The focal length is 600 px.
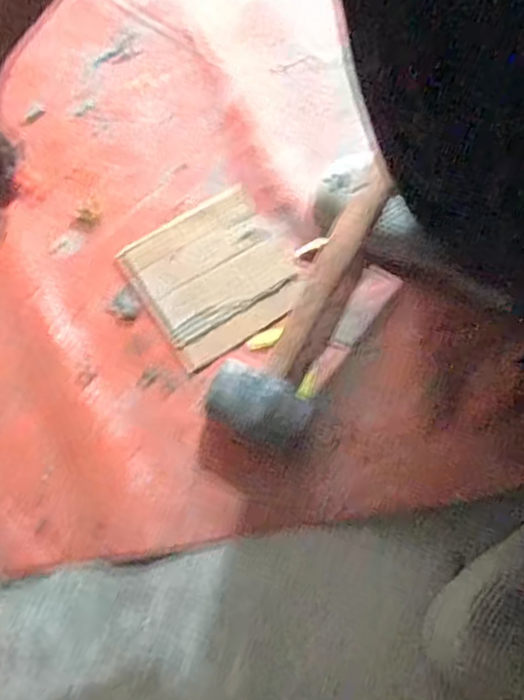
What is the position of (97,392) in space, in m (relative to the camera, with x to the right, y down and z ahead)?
(-0.164, 0.042, 0.598)

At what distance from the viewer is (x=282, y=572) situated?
570 mm

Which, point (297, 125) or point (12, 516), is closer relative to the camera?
point (12, 516)

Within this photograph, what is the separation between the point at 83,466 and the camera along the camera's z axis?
584 millimetres

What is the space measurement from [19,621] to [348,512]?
0.319 meters

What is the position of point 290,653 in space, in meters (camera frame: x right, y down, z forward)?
(0.027, 0.278, 0.548)

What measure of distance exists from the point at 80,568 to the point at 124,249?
0.321 m

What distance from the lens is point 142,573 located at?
0.558 metres

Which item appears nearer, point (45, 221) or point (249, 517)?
point (249, 517)

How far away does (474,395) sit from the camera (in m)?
0.577

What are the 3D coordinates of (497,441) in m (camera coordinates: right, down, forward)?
(0.223, 0.086, 0.562)

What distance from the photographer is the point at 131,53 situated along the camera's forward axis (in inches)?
27.65

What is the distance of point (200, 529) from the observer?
22.38 inches

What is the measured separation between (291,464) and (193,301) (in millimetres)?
195

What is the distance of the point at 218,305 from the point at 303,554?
0.861 feet

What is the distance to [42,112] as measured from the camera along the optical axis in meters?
0.668

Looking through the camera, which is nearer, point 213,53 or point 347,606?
point 347,606

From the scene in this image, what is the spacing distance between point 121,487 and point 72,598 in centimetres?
10.6

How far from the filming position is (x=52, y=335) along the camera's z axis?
2.011 feet

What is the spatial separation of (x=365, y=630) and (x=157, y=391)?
30.1 cm

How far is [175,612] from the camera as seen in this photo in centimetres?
55.0
